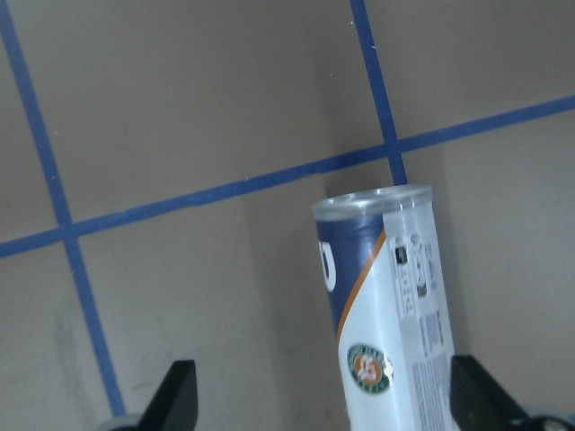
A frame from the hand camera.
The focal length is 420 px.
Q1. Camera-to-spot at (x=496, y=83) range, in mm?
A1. 298 mm.

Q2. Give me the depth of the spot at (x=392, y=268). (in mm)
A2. 231 mm.

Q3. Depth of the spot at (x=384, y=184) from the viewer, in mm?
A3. 298 mm.

